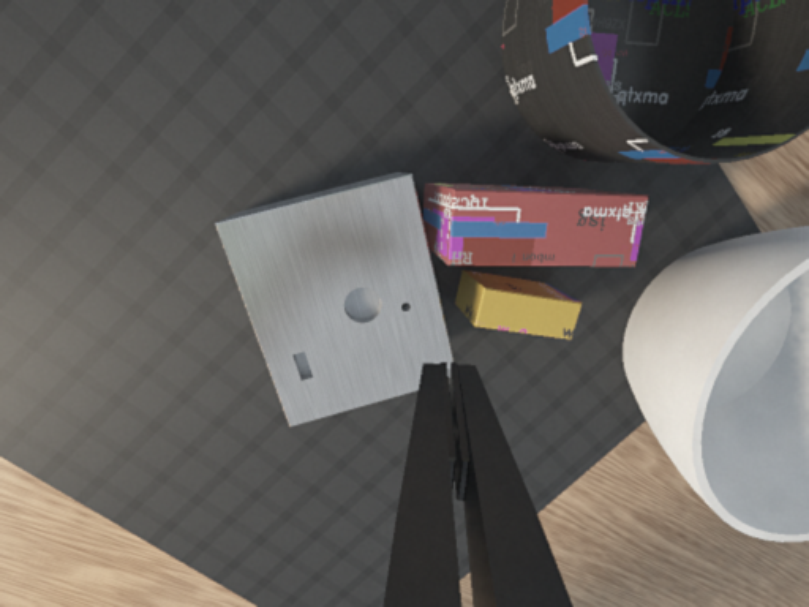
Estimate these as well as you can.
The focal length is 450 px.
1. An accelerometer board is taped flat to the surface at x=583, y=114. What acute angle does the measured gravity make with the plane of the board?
0°
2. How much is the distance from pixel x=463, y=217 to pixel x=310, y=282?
74 mm
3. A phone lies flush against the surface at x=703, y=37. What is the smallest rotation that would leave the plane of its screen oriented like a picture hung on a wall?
90°
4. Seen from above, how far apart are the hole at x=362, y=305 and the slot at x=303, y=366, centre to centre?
42 mm
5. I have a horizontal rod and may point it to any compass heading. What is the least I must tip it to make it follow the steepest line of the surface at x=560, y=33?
90°
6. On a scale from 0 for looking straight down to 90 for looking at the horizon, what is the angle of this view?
19°
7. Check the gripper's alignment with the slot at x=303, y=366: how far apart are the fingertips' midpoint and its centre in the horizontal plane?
61 mm
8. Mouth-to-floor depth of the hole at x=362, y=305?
7 mm
